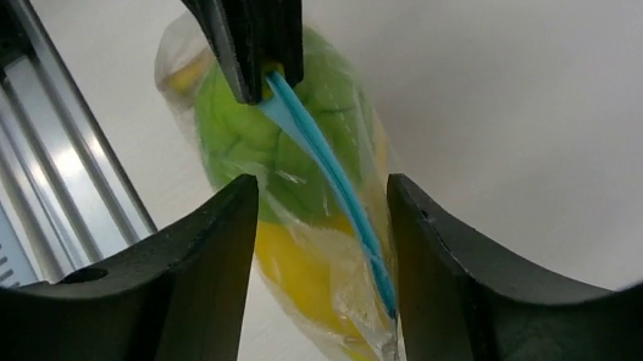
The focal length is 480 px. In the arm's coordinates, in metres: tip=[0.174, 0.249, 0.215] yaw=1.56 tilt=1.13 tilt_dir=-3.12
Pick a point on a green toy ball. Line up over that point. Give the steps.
Green toy ball: at (231, 128)
Going straight down, the gripper lands at: (321, 184)
Error right in the picture ≈ -0.027 m
Error up in the picture ≈ 0.017 m
Picture right, in the arm's axes = (cos(yaw), sin(yaw)) = (cos(1.56), sin(1.56)) = (0.011, 1.000)
Picture up, in the arm's axes = (-sin(yaw), cos(yaw)) = (-1.000, 0.011)
Move = error right × picture right + error up × picture up = -0.027 × (0.011, 1.000) + 0.017 × (-1.000, 0.011) = (-0.017, -0.027) m
Goal = tip + move = (0.174, 0.249) + (-0.017, -0.027) = (0.157, 0.222) m
Length of the move = √((-0.017)² + (-0.027)²) = 0.032 m
Lined up already (within 0.02 m)? 0.032 ≥ 0.02, so no
